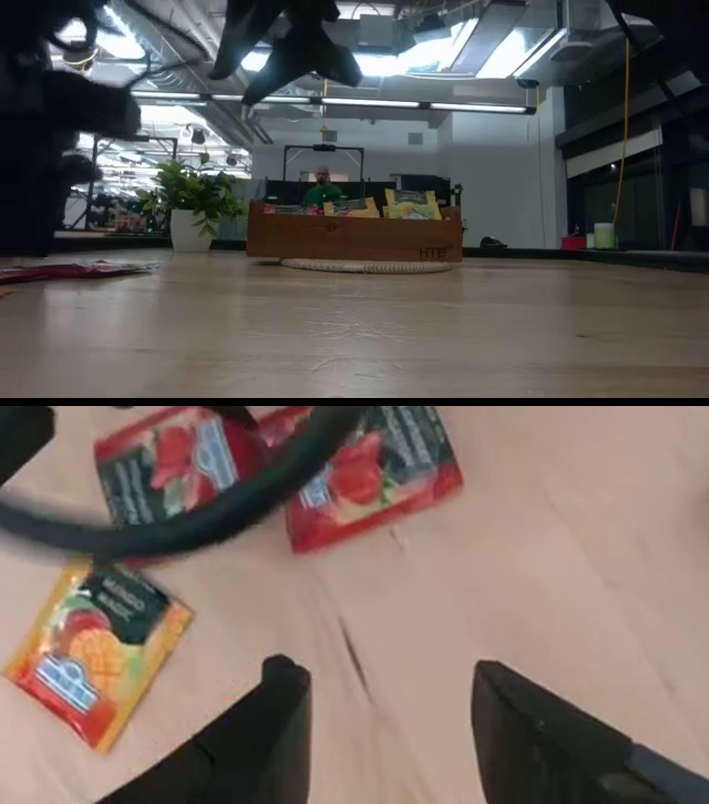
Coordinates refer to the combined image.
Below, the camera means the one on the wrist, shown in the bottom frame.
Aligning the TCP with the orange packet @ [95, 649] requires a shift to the left.
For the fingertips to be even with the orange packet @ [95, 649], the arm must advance 160 mm.
